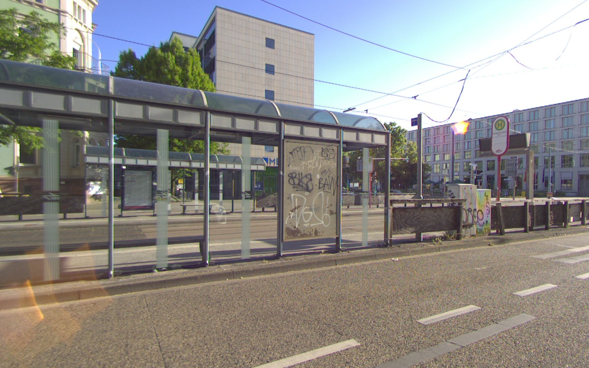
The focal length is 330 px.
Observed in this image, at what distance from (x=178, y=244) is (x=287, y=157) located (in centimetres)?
329

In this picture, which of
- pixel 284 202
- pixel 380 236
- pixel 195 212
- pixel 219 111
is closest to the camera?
pixel 219 111

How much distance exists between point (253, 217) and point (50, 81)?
11100 mm

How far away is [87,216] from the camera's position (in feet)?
44.2

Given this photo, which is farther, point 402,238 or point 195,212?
point 195,212

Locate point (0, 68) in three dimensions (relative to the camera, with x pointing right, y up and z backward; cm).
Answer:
(-442, 167, -510)

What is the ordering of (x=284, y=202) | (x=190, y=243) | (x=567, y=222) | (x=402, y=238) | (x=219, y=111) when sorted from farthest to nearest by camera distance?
(x=567, y=222) > (x=402, y=238) > (x=190, y=243) > (x=284, y=202) > (x=219, y=111)

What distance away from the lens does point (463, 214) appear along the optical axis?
898 centimetres

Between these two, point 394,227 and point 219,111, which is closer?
point 219,111

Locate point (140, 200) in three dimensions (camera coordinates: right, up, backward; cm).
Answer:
(-721, -73, -1561)

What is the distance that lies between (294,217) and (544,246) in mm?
6523

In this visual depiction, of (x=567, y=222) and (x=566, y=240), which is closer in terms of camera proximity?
(x=566, y=240)

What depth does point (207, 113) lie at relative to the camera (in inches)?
213

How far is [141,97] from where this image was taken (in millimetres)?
4937

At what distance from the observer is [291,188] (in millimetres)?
6292

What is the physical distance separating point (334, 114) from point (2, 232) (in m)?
10.5

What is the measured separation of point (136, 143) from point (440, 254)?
25910mm

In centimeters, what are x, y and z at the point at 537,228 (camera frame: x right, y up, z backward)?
(787, -138, -1036)

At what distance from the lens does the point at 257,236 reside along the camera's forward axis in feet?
28.6

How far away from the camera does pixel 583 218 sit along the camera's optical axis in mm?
13917

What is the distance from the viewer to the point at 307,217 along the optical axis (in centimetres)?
648

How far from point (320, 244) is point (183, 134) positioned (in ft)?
12.1

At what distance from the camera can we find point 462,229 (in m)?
9.06
